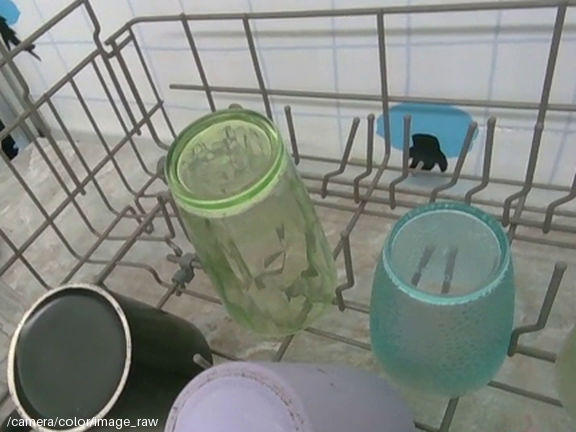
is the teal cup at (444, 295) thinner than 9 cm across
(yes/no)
Yes.
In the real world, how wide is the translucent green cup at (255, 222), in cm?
6.6 cm.
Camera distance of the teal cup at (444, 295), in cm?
22.3 cm.
